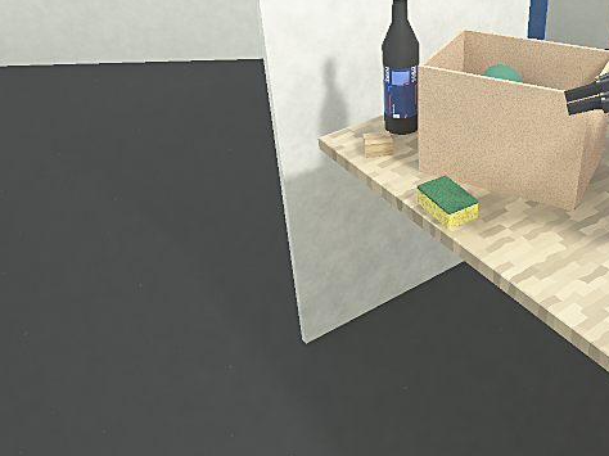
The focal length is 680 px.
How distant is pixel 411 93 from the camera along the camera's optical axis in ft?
4.431

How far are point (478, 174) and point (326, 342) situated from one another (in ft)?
3.084

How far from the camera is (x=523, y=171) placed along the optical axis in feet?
3.770

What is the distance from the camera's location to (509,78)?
1.184 metres

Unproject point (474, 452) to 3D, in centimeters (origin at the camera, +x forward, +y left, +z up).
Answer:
(166.0, -41.5, -54.6)

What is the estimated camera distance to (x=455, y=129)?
118.1cm

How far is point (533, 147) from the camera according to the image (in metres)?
1.111

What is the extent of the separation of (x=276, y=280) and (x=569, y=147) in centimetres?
132.1

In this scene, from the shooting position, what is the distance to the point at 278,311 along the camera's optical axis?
2.131 m

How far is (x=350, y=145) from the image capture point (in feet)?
4.554

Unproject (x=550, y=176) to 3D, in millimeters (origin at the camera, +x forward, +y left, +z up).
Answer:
(1124, -422, 87)

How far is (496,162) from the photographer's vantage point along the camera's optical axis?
117.1 centimetres

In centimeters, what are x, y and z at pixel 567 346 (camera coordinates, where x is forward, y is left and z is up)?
(188.5, -74.4, -33.7)

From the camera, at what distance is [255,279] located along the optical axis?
2.264 m
